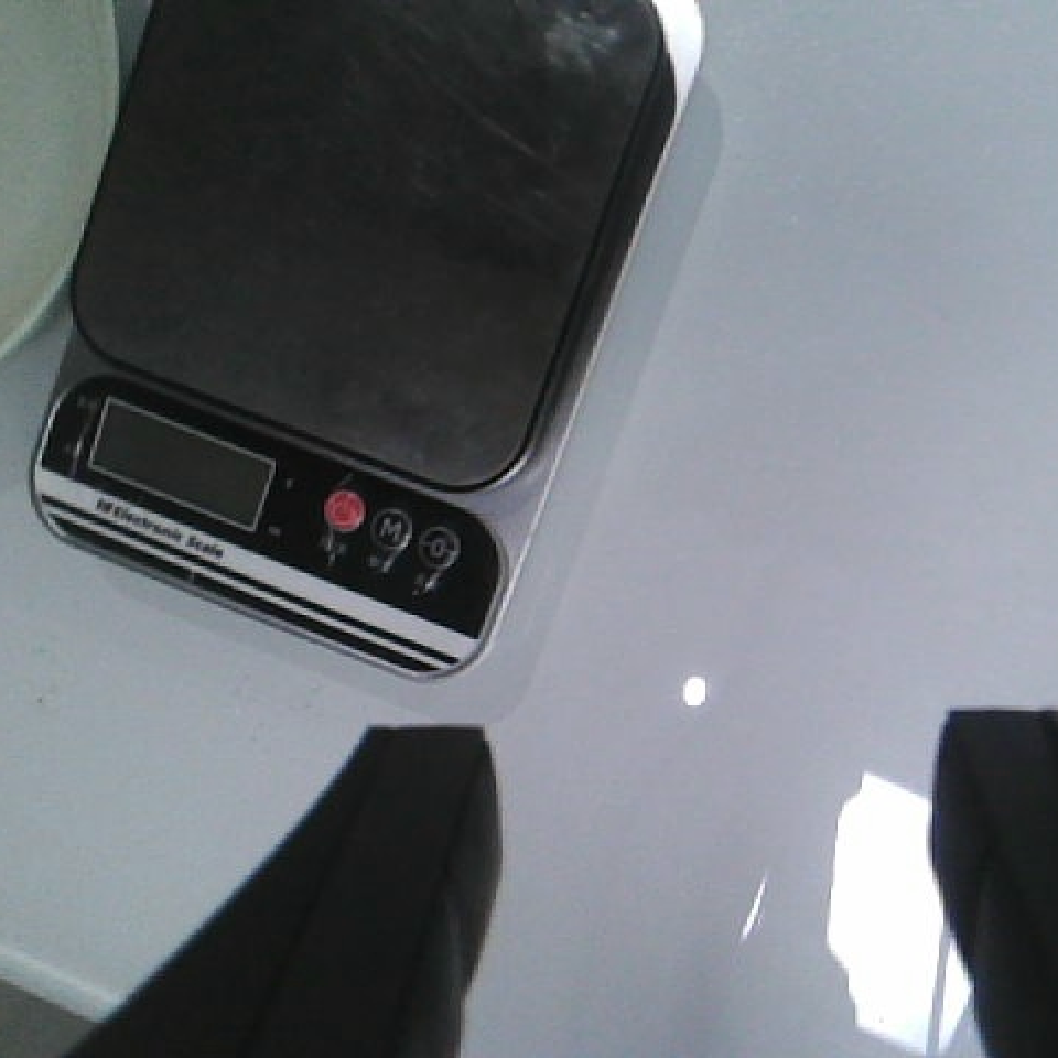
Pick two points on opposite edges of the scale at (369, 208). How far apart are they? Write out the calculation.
Actual size ≈ 14.2 cm
Edges: (102, 182), (591, 352)
Size in the image = √((591 − 102)² + (352 − 182)²) = 518 px
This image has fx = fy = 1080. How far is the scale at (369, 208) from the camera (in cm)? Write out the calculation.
Distance from the camera = focal length × actual size ÷ size in the image = 1080 × 14.2 ÷ 518 = 29.6 cm
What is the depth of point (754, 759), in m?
0.324
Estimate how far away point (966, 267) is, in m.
0.313
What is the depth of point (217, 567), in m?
0.315
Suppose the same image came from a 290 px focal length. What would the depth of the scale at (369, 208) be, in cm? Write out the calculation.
Distance from the camera = focal length × actual size ÷ size in the image = 290 × 14.2 ÷ 518 = 7.9 cm
